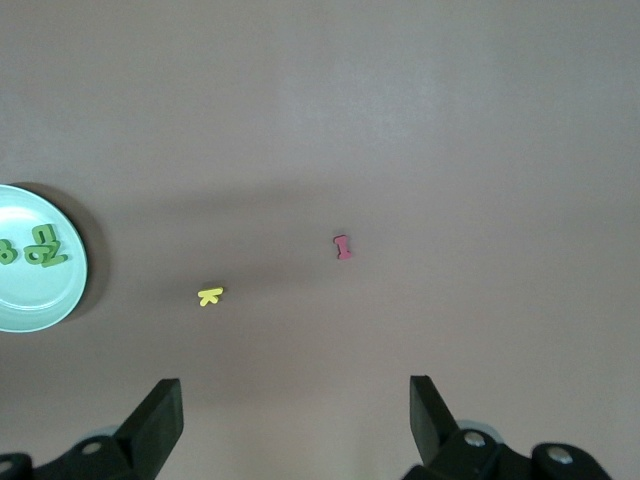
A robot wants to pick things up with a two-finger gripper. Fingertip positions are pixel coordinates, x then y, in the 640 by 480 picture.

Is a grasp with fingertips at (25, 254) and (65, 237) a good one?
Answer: Yes

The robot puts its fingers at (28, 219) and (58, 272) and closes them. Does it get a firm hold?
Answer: Yes

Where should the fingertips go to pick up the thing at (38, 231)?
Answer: [[38, 219], [60, 268]]

